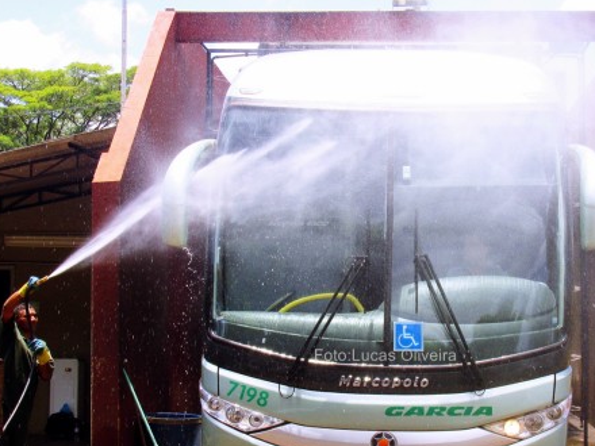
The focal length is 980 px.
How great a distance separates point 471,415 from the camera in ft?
20.3

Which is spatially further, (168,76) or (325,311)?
(168,76)

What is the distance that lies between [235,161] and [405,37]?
12.4 feet

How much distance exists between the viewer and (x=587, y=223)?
6.61m

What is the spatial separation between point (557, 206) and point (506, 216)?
0.39 meters

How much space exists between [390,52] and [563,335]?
2.58 meters

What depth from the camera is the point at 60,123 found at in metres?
44.4

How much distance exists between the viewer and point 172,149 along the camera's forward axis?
10.3m

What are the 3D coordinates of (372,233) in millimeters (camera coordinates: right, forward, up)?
(509, 6601, -69)

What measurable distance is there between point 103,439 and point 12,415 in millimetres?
1383

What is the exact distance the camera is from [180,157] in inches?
276

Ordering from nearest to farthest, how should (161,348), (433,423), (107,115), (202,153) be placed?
(433,423)
(202,153)
(161,348)
(107,115)

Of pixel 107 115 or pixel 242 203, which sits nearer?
pixel 242 203

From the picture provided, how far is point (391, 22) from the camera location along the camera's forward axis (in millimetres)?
10114

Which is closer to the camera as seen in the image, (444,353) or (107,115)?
(444,353)

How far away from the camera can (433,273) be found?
636 cm

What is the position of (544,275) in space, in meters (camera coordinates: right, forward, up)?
(1.69, 6.59, -0.35)

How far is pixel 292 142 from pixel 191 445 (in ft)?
10.5

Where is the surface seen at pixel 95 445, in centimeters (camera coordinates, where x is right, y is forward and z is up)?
(-173, 838, -190)

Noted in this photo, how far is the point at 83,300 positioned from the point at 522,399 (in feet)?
38.2

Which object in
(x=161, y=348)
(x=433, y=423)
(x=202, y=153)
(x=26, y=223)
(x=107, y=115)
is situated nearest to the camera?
(x=433, y=423)

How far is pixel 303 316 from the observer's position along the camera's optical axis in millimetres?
6469

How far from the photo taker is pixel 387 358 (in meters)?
6.29
